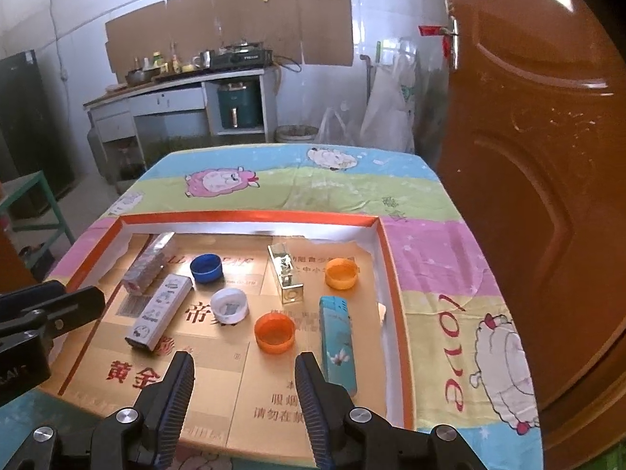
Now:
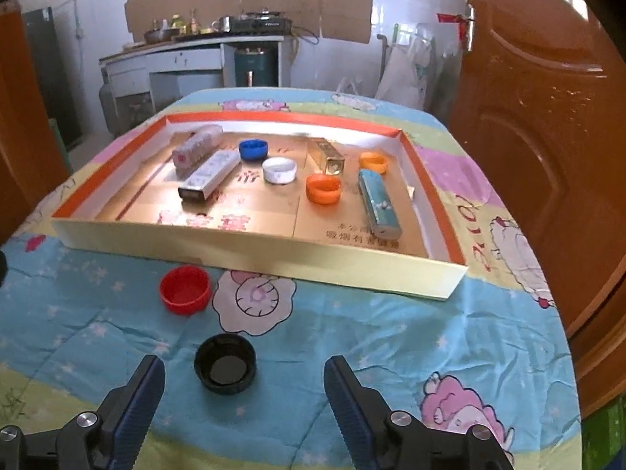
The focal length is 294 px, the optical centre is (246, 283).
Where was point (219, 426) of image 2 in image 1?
out of view
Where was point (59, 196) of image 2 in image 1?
hidden
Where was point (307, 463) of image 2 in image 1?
out of view
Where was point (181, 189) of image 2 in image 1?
[128, 339]
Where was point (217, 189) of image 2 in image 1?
[164, 336]
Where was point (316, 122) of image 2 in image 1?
[279, 219]
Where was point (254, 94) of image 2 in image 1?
[223, 159]
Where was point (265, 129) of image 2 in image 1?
[224, 229]
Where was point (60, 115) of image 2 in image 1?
[49, 163]
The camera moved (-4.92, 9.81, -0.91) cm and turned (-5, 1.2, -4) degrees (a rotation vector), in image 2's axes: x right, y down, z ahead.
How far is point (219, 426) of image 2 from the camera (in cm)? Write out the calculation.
Same point in image 1: out of view, so can't triangulate
Depth by eye ~ 12.5 cm
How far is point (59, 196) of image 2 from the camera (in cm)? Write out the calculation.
Same point in image 1: hidden, so can't triangulate
Depth by eye ~ 27.2 cm
